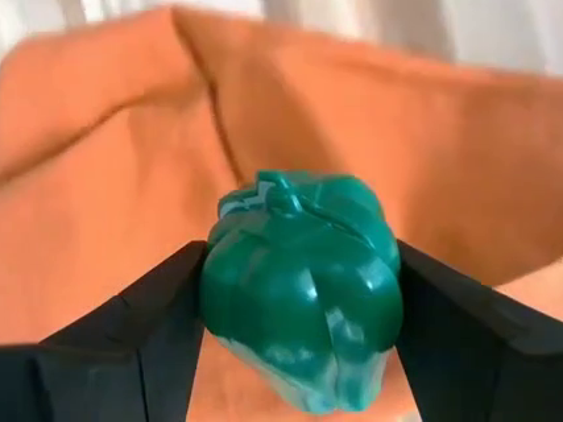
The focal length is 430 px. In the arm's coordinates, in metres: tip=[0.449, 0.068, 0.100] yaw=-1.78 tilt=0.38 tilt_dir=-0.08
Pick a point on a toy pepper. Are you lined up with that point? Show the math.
Toy pepper: pixel (302, 285)
Spot straight below the gripper: (300, 257)
Error right in the picture ≈ -0.001 m
Error up in the picture ≈ -0.001 m
Picture right, in the arm's axes = (cos(yaw), sin(yaw)) = (cos(-1.78), sin(-1.78)) = (-0.208, -0.978)
Picture up, in the arm's axes = (-sin(yaw), cos(yaw)) = (0.978, -0.208)
Move = error right × picture right + error up × picture up = -0.001 × (-0.208, -0.978) + (-0.001) × (0.978, -0.208) = (-0.001, 0.001) m
Target = tip + move = (0.449, 0.068) + (-0.001, 0.001) = (0.448, 0.069) m
Distance to move = √((-0.001)² + 0.001²) = 0.001 m
Lined up (within 0.02 m)? 0.001 < 0.02, so yes
